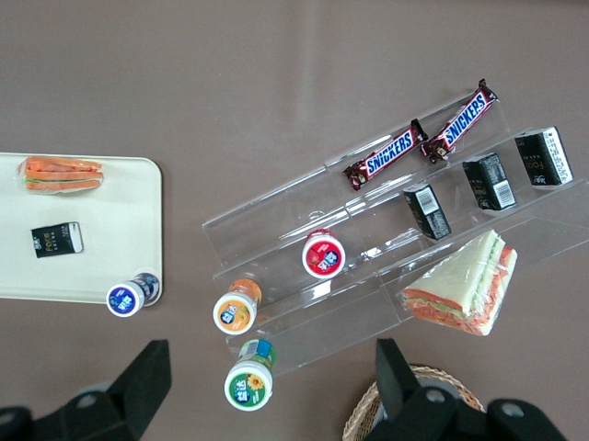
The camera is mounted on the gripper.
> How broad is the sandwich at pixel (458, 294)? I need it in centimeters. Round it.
My estimate is 13 cm.
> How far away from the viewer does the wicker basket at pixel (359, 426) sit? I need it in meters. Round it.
About 0.61 m.
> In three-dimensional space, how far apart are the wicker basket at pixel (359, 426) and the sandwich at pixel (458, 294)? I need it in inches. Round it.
About 14 in.
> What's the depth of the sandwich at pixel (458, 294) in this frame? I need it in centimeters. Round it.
Looks like 38 cm.
